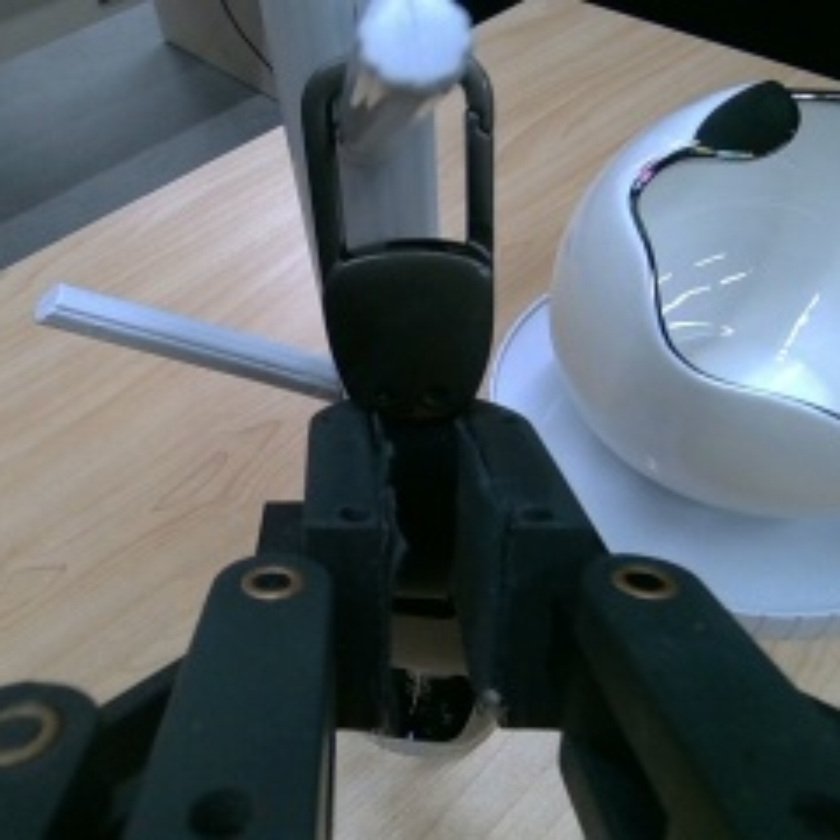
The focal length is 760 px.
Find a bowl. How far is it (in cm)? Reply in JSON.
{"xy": [796, 341], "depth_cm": 27.3}
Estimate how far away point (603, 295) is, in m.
0.208
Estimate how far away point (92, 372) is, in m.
0.341
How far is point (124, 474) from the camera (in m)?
0.302
